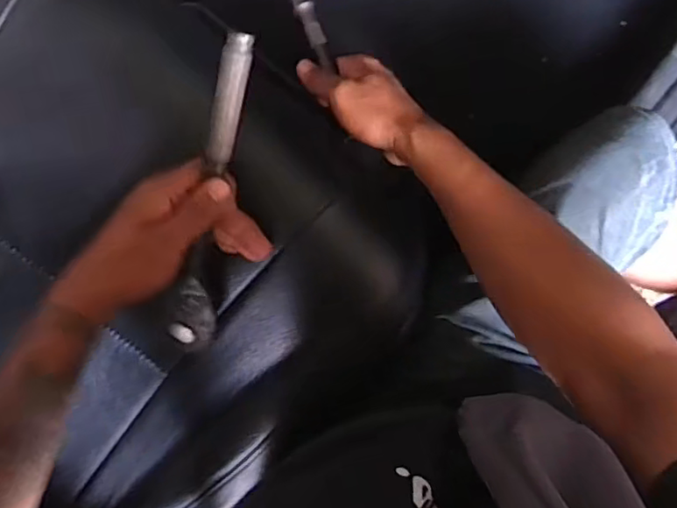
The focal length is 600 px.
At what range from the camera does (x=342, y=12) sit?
0.718m

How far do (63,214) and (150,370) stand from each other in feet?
0.497

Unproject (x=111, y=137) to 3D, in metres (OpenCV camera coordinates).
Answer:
(-0.181, -0.093, 0.482)

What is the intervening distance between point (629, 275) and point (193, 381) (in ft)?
1.572

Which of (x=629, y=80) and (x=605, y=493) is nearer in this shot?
(x=605, y=493)

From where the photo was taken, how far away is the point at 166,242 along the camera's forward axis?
1.346ft

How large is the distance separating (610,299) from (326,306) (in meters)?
0.212

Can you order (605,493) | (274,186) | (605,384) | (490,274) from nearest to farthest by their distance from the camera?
(605,493)
(605,384)
(490,274)
(274,186)

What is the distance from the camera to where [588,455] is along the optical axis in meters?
0.316

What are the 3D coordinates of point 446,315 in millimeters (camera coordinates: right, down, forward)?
(95, 54, 532)

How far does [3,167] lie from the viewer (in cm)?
48.0

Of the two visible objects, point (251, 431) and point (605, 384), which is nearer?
point (605, 384)

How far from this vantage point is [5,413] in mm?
373

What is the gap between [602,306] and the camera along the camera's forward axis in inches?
15.24

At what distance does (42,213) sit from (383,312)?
0.944 feet

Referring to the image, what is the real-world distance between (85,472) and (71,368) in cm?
20.5

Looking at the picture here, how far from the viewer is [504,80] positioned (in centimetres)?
71.6

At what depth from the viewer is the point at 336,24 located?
0.719m

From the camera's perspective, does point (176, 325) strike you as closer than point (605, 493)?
No

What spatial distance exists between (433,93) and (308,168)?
0.988ft

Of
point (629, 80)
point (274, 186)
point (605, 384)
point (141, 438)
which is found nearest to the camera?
point (605, 384)

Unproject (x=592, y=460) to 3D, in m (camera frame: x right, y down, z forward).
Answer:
(0.131, 0.107, 0.312)

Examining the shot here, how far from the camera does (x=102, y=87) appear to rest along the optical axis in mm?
471
